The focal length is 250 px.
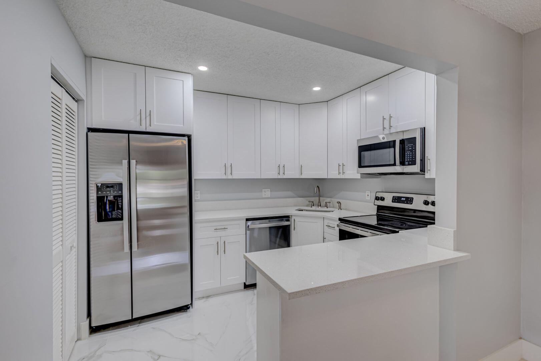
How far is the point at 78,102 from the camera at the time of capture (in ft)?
6.99

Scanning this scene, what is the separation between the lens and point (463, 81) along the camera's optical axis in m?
1.51

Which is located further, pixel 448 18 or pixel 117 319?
pixel 117 319

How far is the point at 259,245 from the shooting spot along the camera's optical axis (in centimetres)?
308

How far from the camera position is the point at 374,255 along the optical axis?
55.1 inches

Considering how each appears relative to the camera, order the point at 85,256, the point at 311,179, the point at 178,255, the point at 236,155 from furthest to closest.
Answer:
the point at 311,179 → the point at 236,155 → the point at 178,255 → the point at 85,256

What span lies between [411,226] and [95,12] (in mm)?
3006

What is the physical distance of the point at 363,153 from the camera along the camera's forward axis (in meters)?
2.82

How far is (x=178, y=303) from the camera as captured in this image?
98.4 inches

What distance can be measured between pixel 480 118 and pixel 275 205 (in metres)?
2.69

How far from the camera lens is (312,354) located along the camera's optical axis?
3.83 feet

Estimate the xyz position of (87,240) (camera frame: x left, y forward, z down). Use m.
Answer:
(1.59, 2.17, 0.52)

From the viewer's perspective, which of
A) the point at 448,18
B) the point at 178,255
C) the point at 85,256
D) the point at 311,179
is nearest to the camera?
the point at 448,18

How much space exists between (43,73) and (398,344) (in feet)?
7.76

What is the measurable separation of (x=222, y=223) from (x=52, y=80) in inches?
75.6

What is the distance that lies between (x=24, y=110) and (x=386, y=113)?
8.98 feet

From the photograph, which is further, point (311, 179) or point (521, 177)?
point (311, 179)

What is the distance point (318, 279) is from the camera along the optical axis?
1084mm

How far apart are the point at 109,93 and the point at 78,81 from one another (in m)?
0.31

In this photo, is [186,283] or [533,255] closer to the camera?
[533,255]

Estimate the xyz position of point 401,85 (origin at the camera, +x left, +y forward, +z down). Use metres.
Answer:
(-1.26, 2.40, -0.92)

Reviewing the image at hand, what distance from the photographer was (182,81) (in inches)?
101

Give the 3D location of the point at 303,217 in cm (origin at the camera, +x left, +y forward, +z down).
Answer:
(-43, 323, 48)
